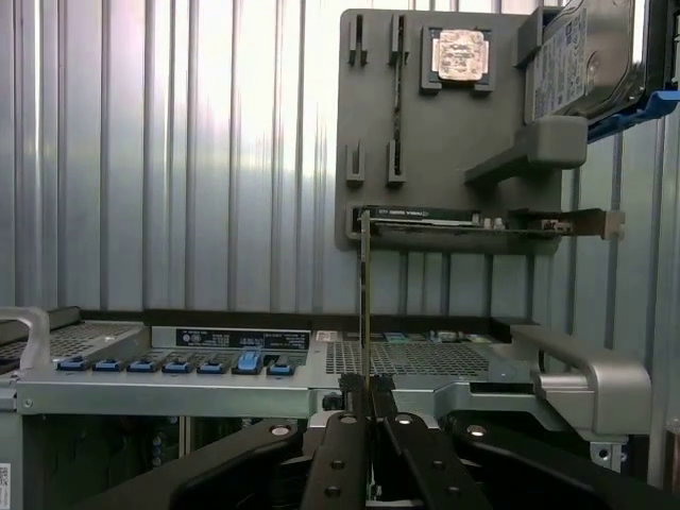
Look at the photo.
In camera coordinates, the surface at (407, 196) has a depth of 38 centimetres.
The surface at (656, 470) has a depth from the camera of 40 centimetres.
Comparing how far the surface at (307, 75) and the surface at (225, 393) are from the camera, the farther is the surface at (307, 75).
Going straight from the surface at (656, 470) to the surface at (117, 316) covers 53 centimetres.
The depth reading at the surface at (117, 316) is 38 centimetres.
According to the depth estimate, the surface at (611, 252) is 39 centimetres from the camera.
